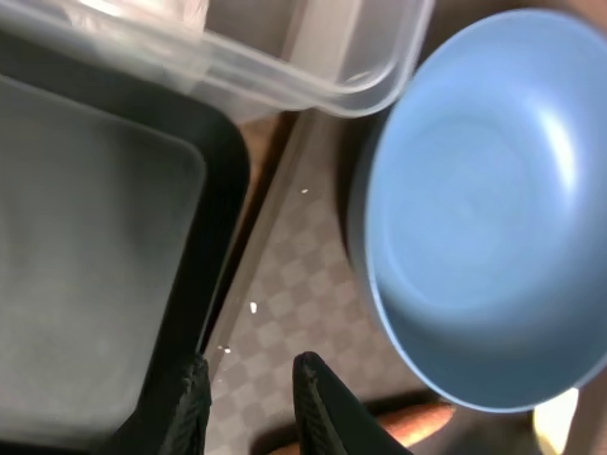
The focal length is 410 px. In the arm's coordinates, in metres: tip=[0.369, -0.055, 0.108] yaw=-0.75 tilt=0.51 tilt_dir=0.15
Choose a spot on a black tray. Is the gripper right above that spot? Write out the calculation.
Black tray: pixel (43, 177)
Going straight down, the gripper lands at: (169, 283)
Offset right in the image ≈ -0.055 m
Offset up in the image ≈ 0.050 m
Image right, in the arm's axes = (cos(yaw), sin(yaw)) = (cos(-0.75), sin(-0.75)) = (0.732, -0.682)
Image up, in the arm's axes = (-sin(yaw), cos(yaw)) = (0.682, 0.732)
Move = offset right × image right + offset up × image up = -0.055 × (0.732, -0.682) + 0.050 × (0.682, 0.732) = (-0.006, 0.074) m
Target = tip + move = (0.369, -0.055) + (-0.006, 0.074) = (0.363, 0.019) m
Length of the move = √((-0.006)² + 0.074²) = 0.074 m
Lined up (within 0.02 m)? 0.074 ≥ 0.02, so no
